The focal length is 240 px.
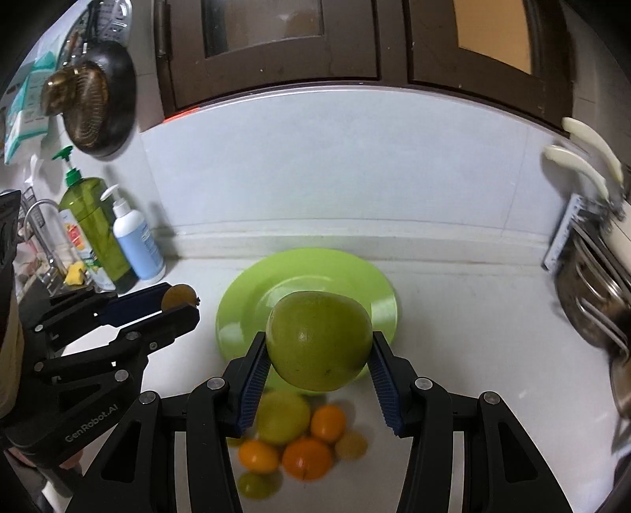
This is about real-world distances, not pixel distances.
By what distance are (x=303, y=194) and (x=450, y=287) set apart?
0.810ft

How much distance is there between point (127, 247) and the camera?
0.30 metres

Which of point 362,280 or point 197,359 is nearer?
point 197,359

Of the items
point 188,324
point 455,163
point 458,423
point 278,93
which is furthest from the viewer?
point 455,163

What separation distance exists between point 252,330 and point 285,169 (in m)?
0.21

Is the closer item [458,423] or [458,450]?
[458,423]

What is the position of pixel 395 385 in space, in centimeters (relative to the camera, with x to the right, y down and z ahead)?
(2.7, 4.0, 7.6)

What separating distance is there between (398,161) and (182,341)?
0.36 meters

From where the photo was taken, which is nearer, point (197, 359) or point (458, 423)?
point (458, 423)

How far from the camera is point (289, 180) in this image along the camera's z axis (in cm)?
31.4

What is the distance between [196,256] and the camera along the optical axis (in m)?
0.41

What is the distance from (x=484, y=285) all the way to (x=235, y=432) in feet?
1.23

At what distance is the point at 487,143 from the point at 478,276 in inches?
7.92

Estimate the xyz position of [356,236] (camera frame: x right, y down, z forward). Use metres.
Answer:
(0.054, -0.050, 0.347)

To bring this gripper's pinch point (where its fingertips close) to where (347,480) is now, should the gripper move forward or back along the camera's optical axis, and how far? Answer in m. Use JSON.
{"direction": "forward", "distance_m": 0.023}

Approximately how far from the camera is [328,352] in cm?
9.0

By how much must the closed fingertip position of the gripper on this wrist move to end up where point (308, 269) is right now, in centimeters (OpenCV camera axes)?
(-1.5, -3.9, 21.4)

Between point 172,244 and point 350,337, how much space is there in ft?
1.39

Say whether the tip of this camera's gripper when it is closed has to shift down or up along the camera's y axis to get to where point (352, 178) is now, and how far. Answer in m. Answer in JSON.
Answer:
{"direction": "up", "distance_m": 0.158}

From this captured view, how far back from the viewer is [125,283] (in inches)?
13.47

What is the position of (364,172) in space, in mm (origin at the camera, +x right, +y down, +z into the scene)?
(59, -129, 295)

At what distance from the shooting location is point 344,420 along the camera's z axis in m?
0.18

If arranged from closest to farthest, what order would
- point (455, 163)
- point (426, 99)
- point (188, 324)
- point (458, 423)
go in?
point (458, 423) → point (188, 324) → point (426, 99) → point (455, 163)

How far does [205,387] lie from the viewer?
7.1 cm

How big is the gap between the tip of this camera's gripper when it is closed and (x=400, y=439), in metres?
0.15

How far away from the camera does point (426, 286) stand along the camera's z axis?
1.047 feet

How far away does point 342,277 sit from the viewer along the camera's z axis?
1.075 ft
